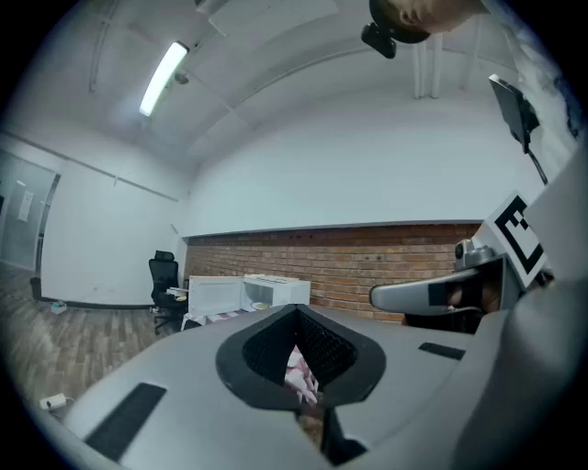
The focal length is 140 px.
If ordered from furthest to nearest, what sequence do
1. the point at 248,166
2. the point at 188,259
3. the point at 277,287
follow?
the point at 188,259, the point at 248,166, the point at 277,287

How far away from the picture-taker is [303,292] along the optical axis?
884mm

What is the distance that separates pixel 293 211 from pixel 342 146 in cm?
70.8

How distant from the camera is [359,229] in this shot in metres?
1.002

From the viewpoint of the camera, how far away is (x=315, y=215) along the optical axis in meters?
1.041

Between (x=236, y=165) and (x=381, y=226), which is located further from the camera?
(x=236, y=165)

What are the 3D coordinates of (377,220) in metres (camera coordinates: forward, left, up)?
(0.827, -0.535, 0.103)

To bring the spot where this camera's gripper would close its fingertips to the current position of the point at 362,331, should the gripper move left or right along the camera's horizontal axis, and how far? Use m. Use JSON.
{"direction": "right", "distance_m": 0.030}

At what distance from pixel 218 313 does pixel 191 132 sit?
2.978 meters

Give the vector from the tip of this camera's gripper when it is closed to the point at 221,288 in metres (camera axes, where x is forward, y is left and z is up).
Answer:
(0.718, 0.492, -0.294)

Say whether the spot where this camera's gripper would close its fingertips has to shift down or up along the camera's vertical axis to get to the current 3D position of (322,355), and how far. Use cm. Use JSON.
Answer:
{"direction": "down", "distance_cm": 2.3}

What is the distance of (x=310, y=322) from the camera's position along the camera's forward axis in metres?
0.088

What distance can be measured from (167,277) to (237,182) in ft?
6.238

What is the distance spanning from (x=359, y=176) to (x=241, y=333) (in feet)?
3.645

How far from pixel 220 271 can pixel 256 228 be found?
3.016 ft

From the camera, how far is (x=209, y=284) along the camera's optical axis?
0.759m

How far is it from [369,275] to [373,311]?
26.0 centimetres

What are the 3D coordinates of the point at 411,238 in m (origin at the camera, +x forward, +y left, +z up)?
(0.813, -0.817, -0.012)

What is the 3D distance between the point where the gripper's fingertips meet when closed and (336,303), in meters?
1.020

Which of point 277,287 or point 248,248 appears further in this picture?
point 248,248

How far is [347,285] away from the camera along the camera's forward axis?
0.962 meters

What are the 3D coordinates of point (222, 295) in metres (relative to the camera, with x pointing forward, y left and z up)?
(0.830, 0.482, -0.394)

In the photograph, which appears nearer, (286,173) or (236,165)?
(286,173)

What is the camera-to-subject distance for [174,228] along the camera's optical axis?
224.1 centimetres

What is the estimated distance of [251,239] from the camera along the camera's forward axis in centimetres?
151.5

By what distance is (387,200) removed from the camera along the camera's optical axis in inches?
31.91

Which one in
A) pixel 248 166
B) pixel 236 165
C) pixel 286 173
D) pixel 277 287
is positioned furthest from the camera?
pixel 236 165
